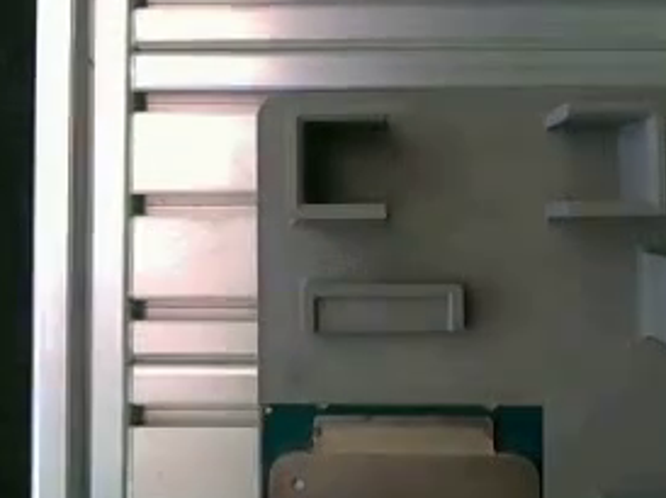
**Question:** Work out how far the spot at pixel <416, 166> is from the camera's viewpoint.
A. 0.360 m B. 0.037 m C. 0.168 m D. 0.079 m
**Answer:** A

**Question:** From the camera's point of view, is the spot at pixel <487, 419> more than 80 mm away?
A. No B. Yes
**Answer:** B

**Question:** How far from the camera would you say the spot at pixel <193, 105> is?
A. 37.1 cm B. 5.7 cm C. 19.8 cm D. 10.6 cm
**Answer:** A

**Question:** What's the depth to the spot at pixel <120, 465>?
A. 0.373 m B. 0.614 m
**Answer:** A

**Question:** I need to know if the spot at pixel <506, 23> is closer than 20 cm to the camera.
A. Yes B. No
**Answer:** B

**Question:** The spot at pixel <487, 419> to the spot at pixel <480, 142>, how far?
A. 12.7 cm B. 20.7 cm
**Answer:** B

